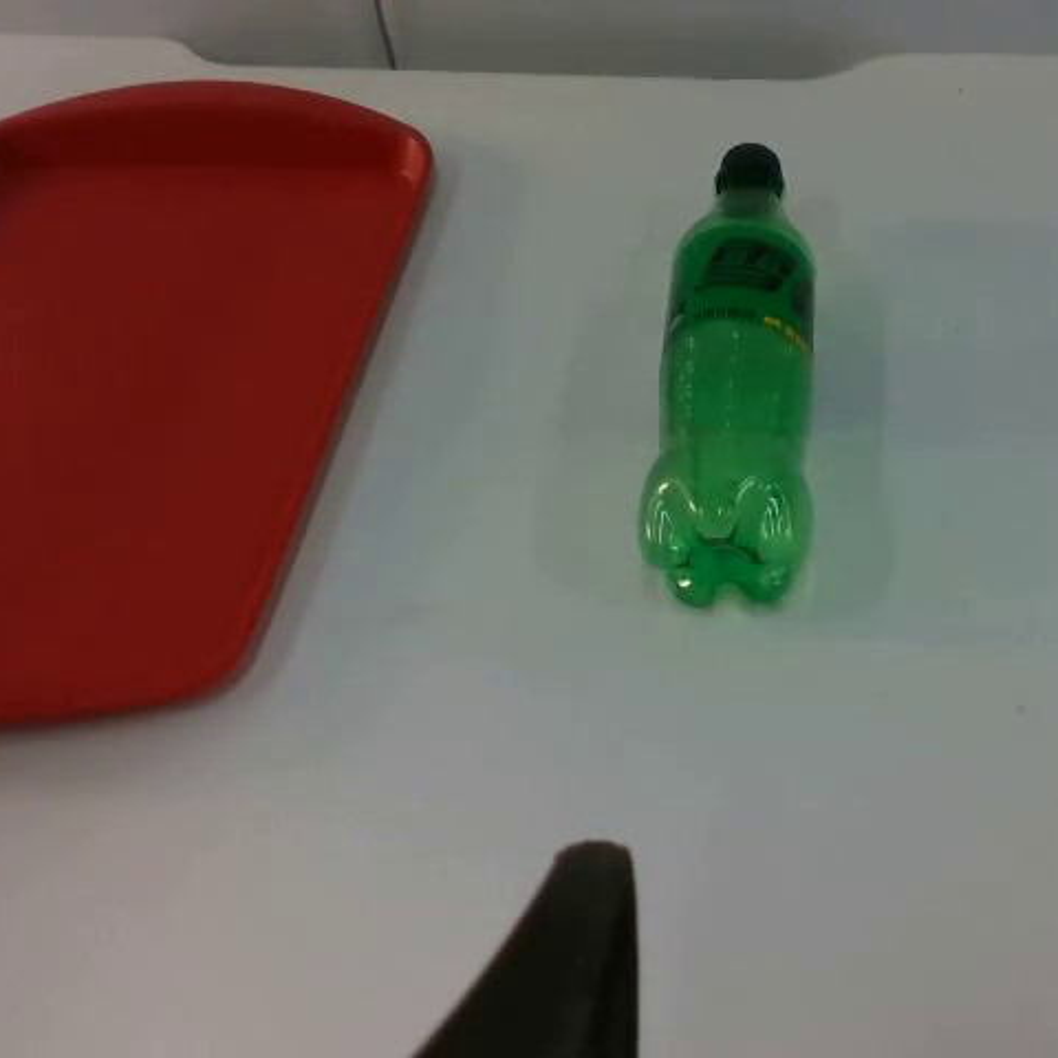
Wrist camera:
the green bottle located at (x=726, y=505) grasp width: 5.5 cm
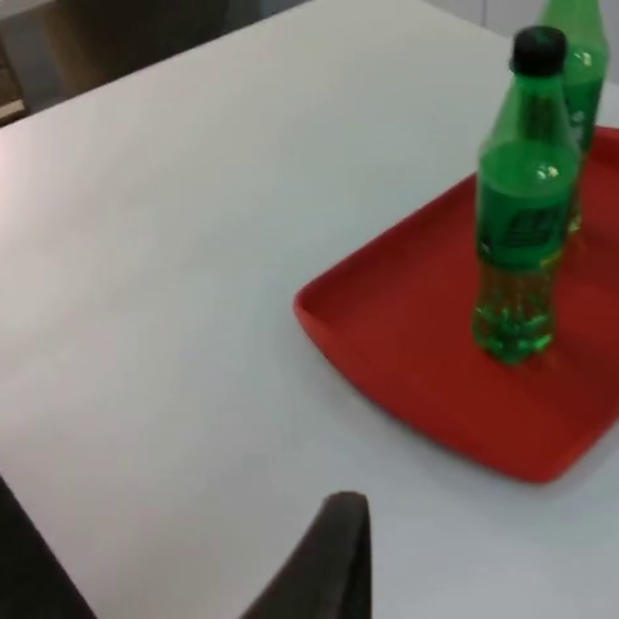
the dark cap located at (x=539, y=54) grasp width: 2.8 cm
